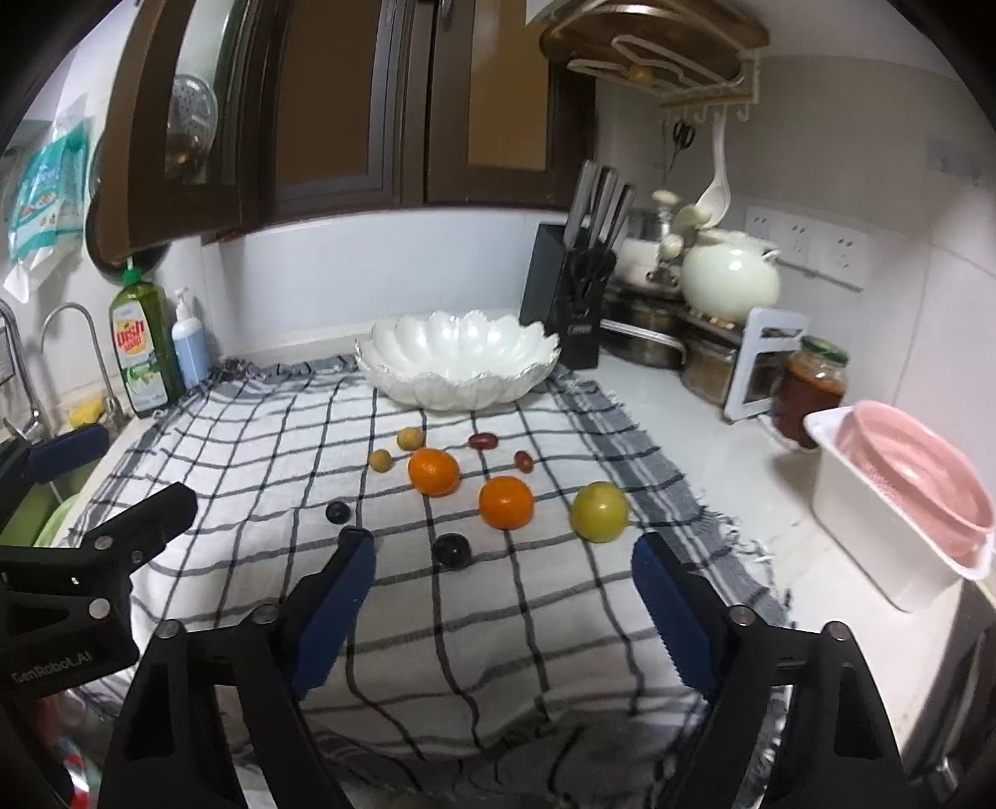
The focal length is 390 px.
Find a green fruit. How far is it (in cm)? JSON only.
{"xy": [599, 509], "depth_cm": 28.7}
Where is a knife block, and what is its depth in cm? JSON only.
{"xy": [565, 282], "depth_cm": 53.6}
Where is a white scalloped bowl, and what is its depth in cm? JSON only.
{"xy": [444, 361], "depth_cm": 60.6}
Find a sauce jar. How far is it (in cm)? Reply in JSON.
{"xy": [814, 383], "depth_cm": 38.9}
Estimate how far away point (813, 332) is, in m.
0.464
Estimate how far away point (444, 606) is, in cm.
24.5
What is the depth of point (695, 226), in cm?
44.6
